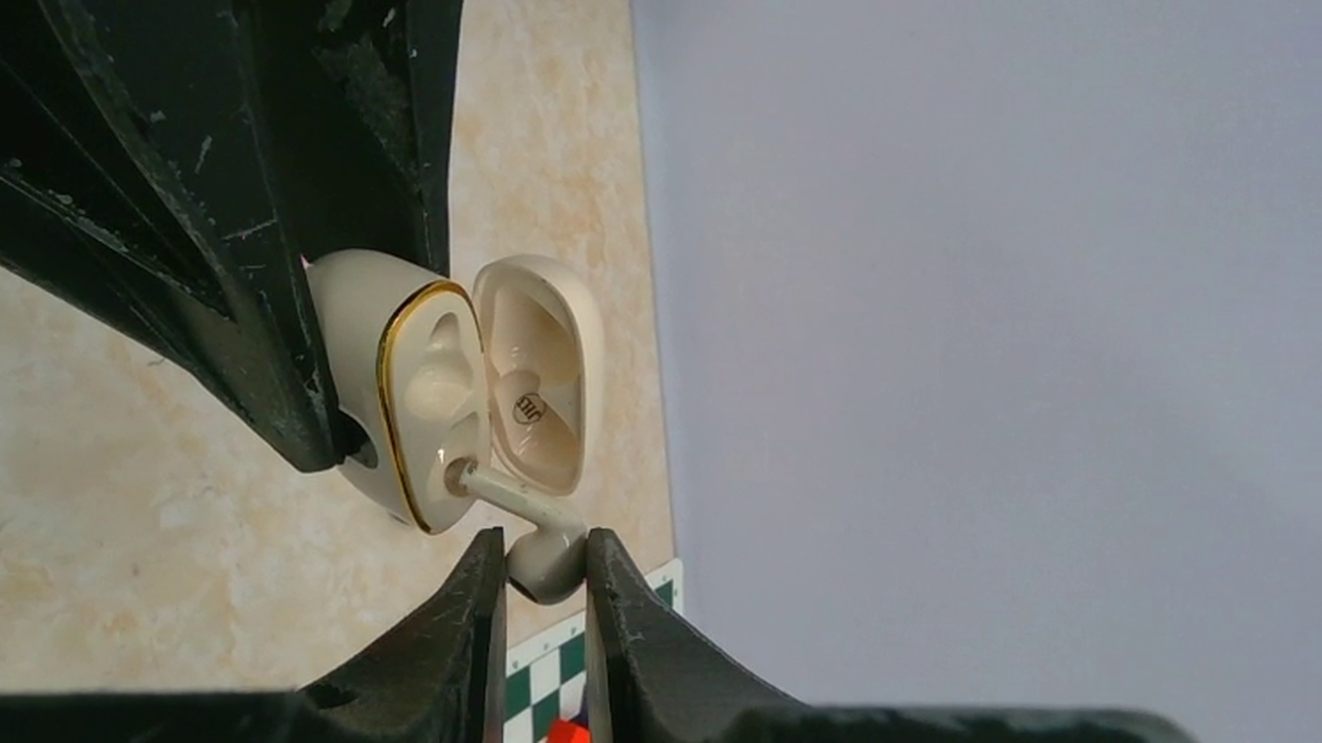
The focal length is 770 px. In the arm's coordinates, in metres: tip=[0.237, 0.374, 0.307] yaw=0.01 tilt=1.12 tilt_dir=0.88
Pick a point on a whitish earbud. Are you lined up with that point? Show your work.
Whitish earbud: pixel (546, 554)
Going straight down, the gripper lands at: (3, 432)
Offset right in the image ≈ -0.009 m, after correcting for the viewing angle (in raw pixels, the point is right of the landing spot)
Offset up in the image ≈ 0.000 m
Image right, in the arm's axes = (cos(yaw), sin(yaw)) = (cos(0.01), sin(0.01)) = (1.000, 0.010)
Image up, in the arm's axes = (-sin(yaw), cos(yaw)) = (-0.010, 1.000)
Move = offset right × image right + offset up × image up = -0.009 × (1.000, 0.010) + 0.000 × (-0.010, 1.000) = (-0.009, 0.000) m
Target = tip + move = (0.237, 0.374) + (-0.009, 0.000) = (0.228, 0.374) m
Length of the move = √((-0.009)² + 0.000²) = 0.009 m
Lined up (within 0.02 m)? 0.009 < 0.02, so yes
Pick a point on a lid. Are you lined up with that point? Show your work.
Lid: pixel (536, 305)
Going straight down, the gripper lands at: (3, 432)
Offset right in the image ≈ -0.016 m, after correcting for the viewing angle (in raw pixels, the point is right of the landing spot)
Offset up in the image ≈ 0.043 m
Image right, in the arm's axes = (cos(yaw), sin(yaw)) = (cos(0.01), sin(0.01)) = (1.000, 0.010)
Image up, in the arm's axes = (-sin(yaw), cos(yaw)) = (-0.010, 1.000)
Move = offset right × image right + offset up × image up = -0.016 × (1.000, 0.010) + 0.043 × (-0.010, 1.000) = (-0.016, 0.043) m
Target = tip + move = (0.237, 0.374) + (-0.016, 0.043) = (0.221, 0.417) m
Length of the move = √((-0.016)² + 0.043²) = 0.046 m
Lined up (within 0.02 m)? 0.046 ≥ 0.02, so no
